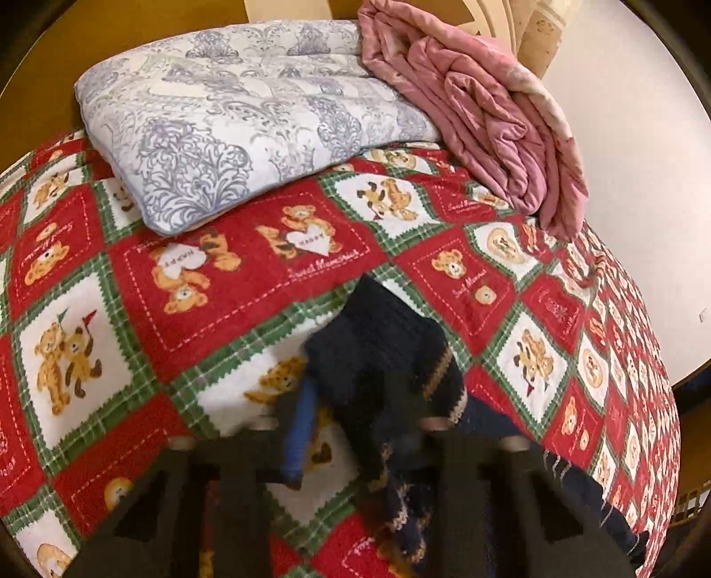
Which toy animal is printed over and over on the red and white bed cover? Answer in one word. Bear
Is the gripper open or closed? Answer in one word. Open
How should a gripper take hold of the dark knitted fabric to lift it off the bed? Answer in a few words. Pinch a raised fold
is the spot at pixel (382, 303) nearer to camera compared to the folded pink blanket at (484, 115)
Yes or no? yes
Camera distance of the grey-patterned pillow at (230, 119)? 12.9 centimeters, roughly.
